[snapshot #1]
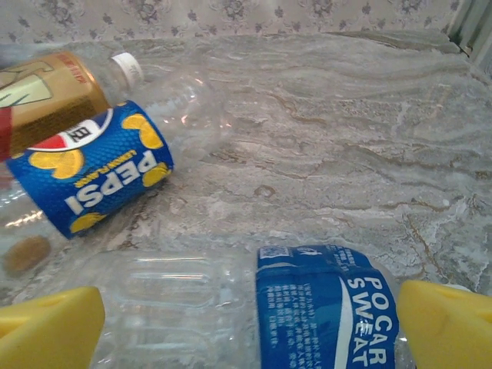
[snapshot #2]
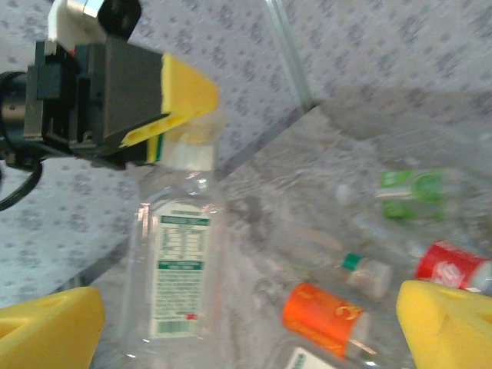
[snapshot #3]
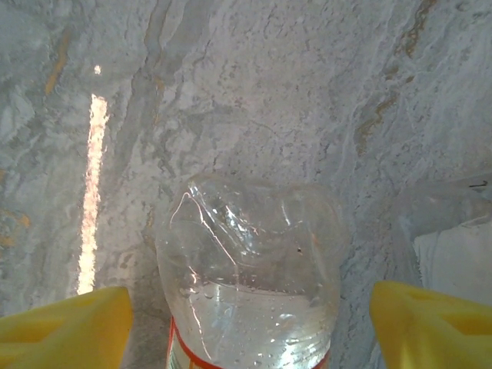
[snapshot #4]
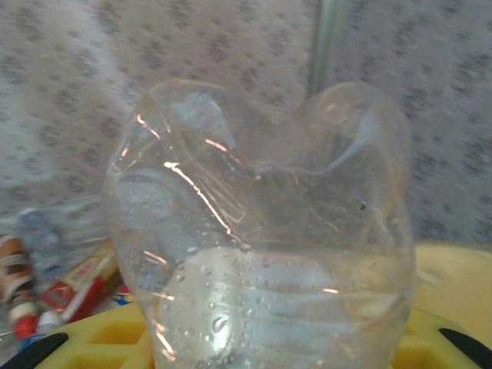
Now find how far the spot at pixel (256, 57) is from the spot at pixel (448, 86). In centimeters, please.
34.2cm.

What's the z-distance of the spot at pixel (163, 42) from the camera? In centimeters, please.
51.8cm.

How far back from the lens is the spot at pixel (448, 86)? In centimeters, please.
33.9cm.

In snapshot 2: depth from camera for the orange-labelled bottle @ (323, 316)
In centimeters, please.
31.0cm.

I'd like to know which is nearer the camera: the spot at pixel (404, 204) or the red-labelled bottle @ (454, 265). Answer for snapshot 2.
The red-labelled bottle @ (454, 265).

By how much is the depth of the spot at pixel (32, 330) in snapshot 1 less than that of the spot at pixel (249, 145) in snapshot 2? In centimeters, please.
75.0cm.

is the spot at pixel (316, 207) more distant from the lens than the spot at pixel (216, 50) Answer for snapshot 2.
No.

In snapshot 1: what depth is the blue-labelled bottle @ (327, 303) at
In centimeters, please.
10.3cm.

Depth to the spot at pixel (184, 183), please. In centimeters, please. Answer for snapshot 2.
18.8cm.

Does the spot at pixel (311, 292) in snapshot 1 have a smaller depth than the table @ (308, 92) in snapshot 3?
Yes.

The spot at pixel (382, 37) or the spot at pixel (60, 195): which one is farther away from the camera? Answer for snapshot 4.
The spot at pixel (60, 195).

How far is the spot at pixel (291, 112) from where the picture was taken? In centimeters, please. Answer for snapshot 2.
85.5cm.

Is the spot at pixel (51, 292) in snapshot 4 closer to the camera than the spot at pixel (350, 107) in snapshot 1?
No.

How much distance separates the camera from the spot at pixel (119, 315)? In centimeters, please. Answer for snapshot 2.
52.3cm.

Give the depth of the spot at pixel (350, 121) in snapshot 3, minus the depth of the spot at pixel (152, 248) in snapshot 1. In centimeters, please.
-5.0cm.

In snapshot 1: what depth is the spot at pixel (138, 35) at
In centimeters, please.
40.7cm.

